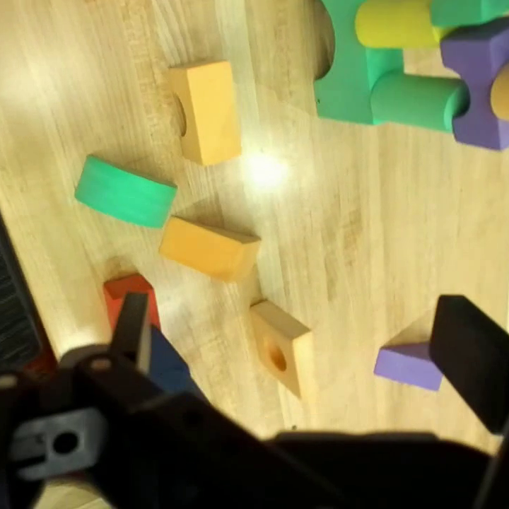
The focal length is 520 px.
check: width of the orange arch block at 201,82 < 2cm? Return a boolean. False
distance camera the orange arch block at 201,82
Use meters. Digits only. 0.391
